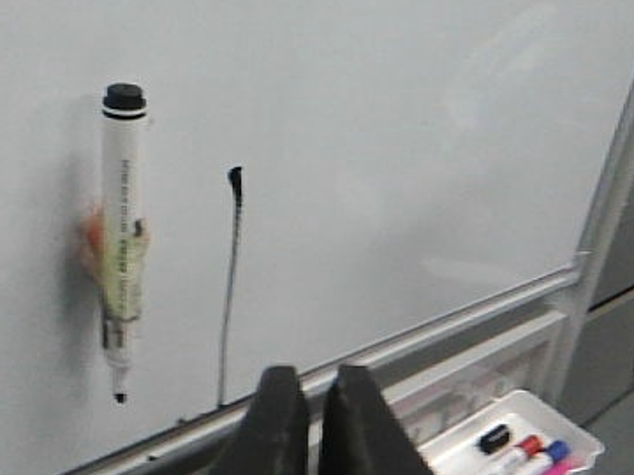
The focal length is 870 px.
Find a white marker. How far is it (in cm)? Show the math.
Pixel: (125, 106)
Edge pixels: (103, 242), (145, 243)
Apparent size = sqrt((145 - 103)**2 + (243 - 242)**2) = 42 px
Physical size ~ 1.6 cm
Depth = focal length * physical size / apparent size = 870 * 1.6 / 42 = 33.1 cm
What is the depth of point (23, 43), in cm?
28.6
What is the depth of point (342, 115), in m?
0.426
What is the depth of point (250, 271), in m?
0.424
